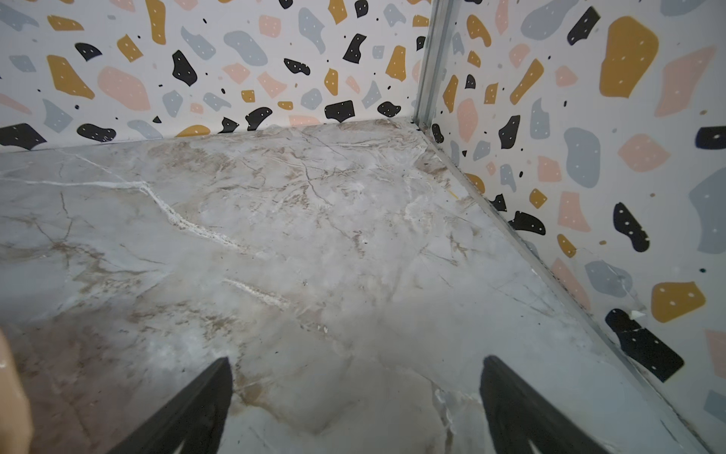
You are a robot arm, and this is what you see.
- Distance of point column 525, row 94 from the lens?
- 31.7 cm
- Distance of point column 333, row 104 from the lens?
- 47.8 cm
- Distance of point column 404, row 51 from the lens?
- 45.0 cm
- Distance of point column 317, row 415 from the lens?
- 17.0 cm
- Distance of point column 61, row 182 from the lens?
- 32.1 cm
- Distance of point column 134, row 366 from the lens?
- 18.5 cm
